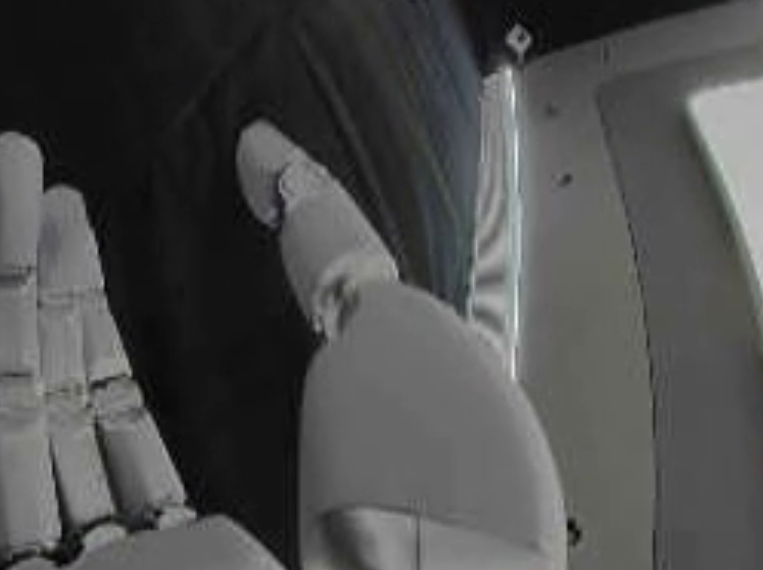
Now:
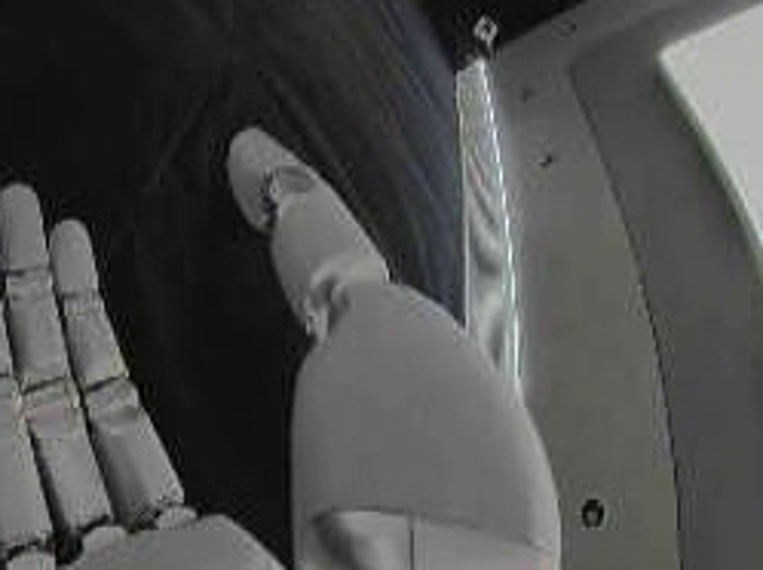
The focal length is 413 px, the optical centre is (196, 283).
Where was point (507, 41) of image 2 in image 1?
[538, 55]
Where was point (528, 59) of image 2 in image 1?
[556, 77]
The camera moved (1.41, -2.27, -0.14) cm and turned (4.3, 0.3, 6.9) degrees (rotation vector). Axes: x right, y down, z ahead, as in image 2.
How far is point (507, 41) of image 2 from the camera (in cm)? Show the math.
In image 1: (538, 55)
Lens distortion: too large to triangulate
Depth by eye ≈ 216.1 cm
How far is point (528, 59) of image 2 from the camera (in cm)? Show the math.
In image 1: (556, 77)
Lens distortion: too large to triangulate
Depth by eye ≈ 193.7 cm
